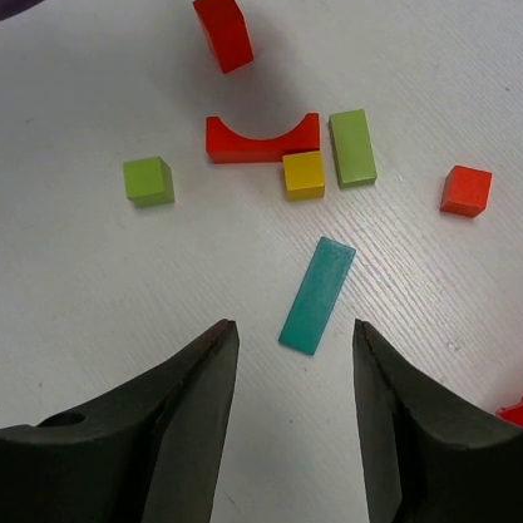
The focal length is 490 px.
**If the camera were level and pointing due north, would the lime-green wooden cube at (148,181) be toward the west or east?
Options: east | west**
west

**If a horizontal line swept up the image from its bottom edge, which would it touch first, the teal wooden bar at (316,294) or the red wooden arch?
Options: the red wooden arch | the teal wooden bar**
the teal wooden bar

**Which horizontal direction in the image must a gripper holding the yellow wooden cube at (304,174) go to deliver it to the lime-green wooden cube at (148,181), right or left?
Options: left | right**
left

**In pixel coordinates where y counts downward from the top row, which of the teal wooden bar at (316,294) or the yellow wooden cube at (304,174) has the larger y value?
Options: the yellow wooden cube | the teal wooden bar**
the teal wooden bar

**Were the wrist camera rolled upside down about its lens axis, would the teal wooden bar at (316,294) show up to the left or right of the orange-red wooden cube at (465,190)?
Options: right | left**
right

